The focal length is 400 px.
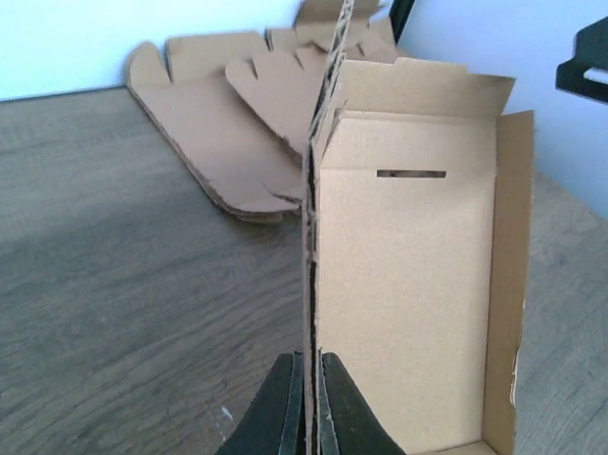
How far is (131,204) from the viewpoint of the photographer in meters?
0.408

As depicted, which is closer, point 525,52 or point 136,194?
point 136,194

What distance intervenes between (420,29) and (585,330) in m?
0.635

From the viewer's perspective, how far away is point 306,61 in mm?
638

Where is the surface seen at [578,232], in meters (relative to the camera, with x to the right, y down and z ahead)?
(0.387, 0.007, 0.556)

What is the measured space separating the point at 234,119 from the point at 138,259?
249 millimetres

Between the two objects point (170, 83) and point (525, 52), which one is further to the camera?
point (525, 52)

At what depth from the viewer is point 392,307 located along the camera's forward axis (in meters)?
0.252

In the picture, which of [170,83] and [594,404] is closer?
[594,404]

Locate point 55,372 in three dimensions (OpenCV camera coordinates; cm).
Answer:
(-17.9, 10.5, 28.5)

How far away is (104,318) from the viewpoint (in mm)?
320

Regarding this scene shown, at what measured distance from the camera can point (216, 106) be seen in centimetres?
54.7

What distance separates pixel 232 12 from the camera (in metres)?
0.605

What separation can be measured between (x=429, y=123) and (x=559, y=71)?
0.309 ft

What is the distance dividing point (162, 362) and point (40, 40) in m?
0.423

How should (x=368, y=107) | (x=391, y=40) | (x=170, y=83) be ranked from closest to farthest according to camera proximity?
(x=368, y=107)
(x=170, y=83)
(x=391, y=40)

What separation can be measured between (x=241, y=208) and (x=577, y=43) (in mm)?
304

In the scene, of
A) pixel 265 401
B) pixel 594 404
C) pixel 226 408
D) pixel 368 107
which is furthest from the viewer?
pixel 594 404

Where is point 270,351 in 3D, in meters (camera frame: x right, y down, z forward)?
(-0.028, 0.104, 0.334)

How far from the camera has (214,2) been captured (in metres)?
0.576

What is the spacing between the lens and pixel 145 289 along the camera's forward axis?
1.137ft

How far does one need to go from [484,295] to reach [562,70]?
0.507 feet

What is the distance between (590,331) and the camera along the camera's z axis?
0.434 meters
